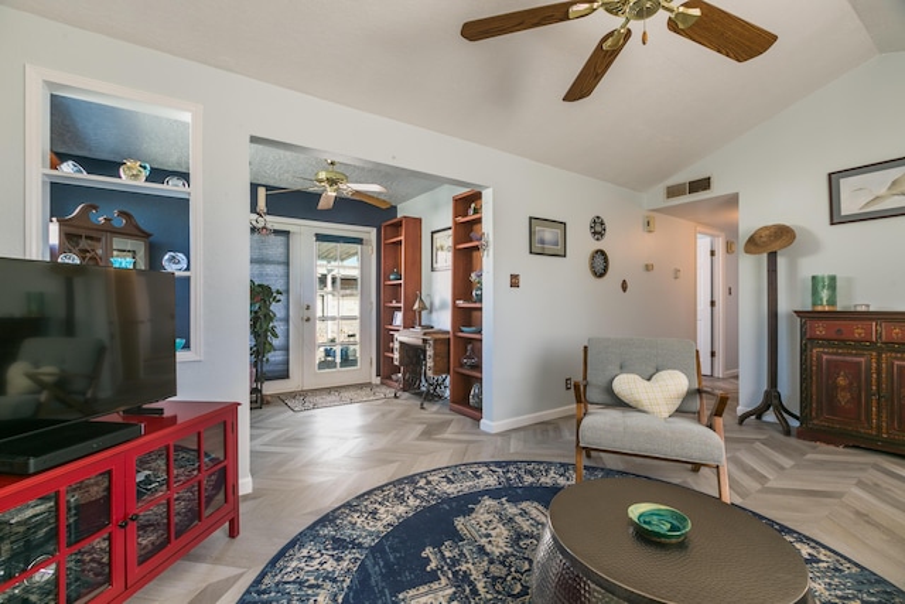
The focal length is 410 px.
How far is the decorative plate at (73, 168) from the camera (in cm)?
200.8
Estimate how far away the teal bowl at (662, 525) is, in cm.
127.8
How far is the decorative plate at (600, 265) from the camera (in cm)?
431.6
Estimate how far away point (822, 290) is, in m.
3.359
